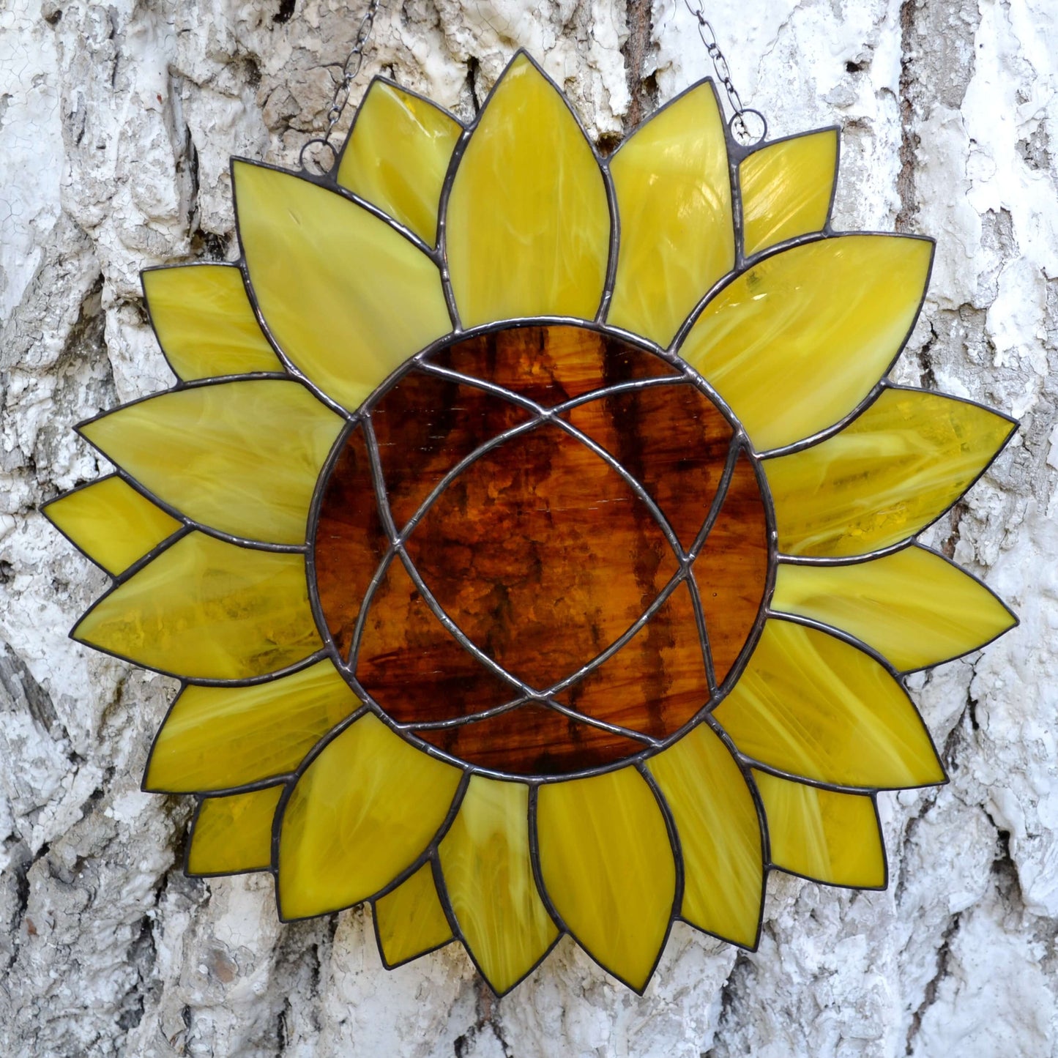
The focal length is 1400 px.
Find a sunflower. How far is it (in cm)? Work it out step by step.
Pixel: (537, 527)
Edges: (188, 860), (922, 238)
Size in the image = √((922 - 188)² + (860 - 238)²) = 962 px
Actual size ≈ 30.1 cm
Depth = focal length · actual size / size in the image = 1400 · 30.1 / 962 = 43.8 cm
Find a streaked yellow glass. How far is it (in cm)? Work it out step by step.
Pixel: (528, 209)
Edges: (526, 314), (528, 58)
Size in the image = √((528 - 526)² + (314 - 58)²) = 256 px
Actual size ≈ 7.8 cm
Depth = focal length · actual size / size in the image = 1400 · 7.8 / 256 = 42.7 cm
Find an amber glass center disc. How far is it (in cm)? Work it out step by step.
Pixel: (543, 551)
Edges: (321, 611), (758, 491)
Size in the image = √((758 - 321)² + (611 - 491)²) = 453 px
Actual size ≈ 14.1 cm
Depth = focal length · actual size / size in the image = 1400 · 14.1 / 453 = 43.6 cm
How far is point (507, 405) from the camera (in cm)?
42.7
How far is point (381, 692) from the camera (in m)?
0.442
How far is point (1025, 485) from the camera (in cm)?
50.3
